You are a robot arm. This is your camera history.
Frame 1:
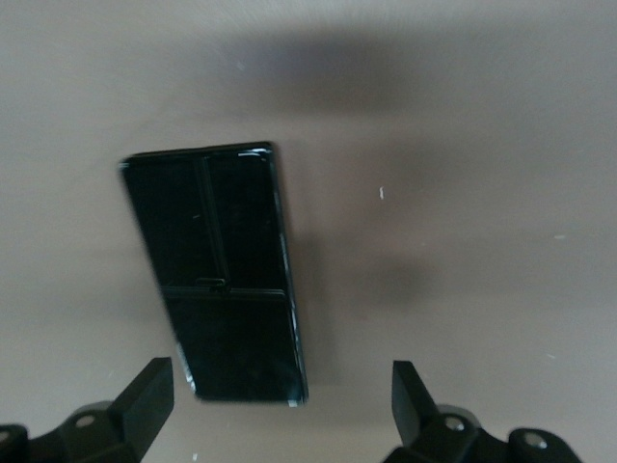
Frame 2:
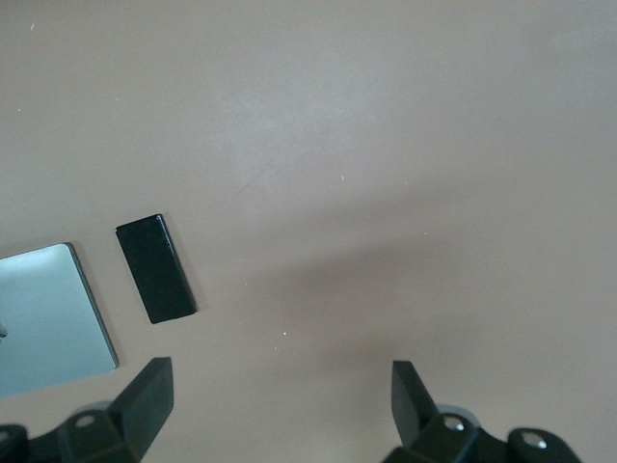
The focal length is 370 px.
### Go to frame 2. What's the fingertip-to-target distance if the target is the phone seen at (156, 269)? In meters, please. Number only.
0.447

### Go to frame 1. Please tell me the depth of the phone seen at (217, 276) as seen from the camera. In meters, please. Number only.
0.192

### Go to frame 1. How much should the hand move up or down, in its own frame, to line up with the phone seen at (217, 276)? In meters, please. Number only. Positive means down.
-0.034

